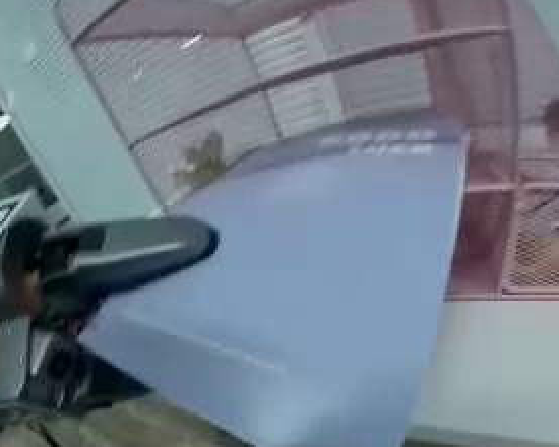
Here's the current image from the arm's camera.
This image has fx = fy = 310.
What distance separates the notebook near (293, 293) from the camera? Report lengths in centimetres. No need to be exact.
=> It's roughly 13 cm from the lens.
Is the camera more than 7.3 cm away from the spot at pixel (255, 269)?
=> Yes.
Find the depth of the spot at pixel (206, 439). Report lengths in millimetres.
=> 944 mm, roughly.
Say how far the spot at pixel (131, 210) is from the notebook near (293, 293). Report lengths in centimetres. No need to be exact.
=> I'd say 106 cm.
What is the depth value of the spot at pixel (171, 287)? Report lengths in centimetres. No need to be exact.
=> About 15 cm from the camera.
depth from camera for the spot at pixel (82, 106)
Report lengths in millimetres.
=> It's 903 mm away.
